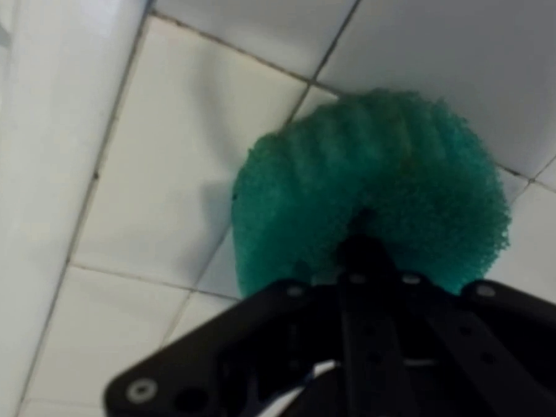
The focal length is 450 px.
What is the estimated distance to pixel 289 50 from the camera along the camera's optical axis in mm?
144

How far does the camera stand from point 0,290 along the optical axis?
0.631 ft

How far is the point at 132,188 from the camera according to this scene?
0.553 ft

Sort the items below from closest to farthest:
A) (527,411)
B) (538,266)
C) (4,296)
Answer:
(527,411), (4,296), (538,266)

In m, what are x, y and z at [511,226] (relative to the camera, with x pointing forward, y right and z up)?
(0.208, 0.107, -0.008)

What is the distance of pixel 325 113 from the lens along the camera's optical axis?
15.5 cm

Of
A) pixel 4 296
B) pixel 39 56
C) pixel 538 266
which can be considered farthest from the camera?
pixel 538 266

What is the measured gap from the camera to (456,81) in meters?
0.158

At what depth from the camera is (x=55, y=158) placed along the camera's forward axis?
0.157 meters

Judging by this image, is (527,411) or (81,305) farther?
(81,305)

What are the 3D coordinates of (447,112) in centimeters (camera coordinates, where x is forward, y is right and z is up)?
(15.4, 5.8, 3.3)

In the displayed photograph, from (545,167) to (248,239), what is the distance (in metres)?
0.129

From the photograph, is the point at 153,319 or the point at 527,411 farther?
the point at 153,319

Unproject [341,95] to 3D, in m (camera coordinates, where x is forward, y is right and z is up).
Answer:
(0.156, 0.022, 0.039)

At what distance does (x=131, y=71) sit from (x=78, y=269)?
9.2 centimetres

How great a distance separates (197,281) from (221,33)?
4.32 inches

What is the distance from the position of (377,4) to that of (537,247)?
0.150m

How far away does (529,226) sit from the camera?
210mm

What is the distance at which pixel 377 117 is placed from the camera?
0.480 feet

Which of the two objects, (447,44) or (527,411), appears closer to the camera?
(527,411)

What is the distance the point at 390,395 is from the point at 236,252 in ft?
0.311

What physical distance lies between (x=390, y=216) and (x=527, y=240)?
10.6 centimetres

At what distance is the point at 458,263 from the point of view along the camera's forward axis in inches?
6.36
